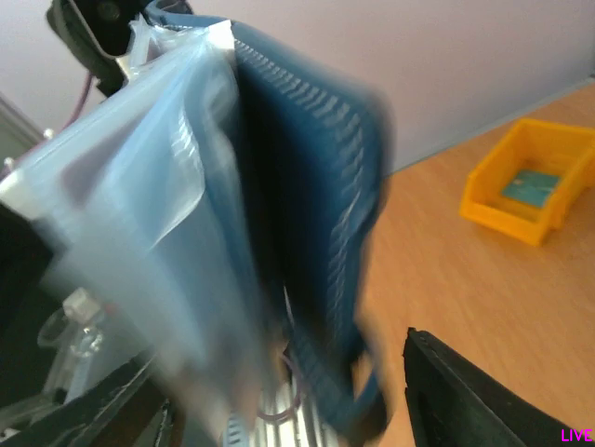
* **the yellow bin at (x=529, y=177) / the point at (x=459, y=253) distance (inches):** 6.9
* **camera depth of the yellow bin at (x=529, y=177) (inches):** 23.0
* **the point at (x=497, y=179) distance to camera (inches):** 22.7
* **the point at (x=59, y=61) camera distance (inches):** 23.3
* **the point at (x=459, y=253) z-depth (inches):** 22.0
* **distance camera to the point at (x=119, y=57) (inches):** 9.4
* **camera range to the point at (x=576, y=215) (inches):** 20.2
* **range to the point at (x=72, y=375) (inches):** 30.1
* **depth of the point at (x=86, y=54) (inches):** 9.5
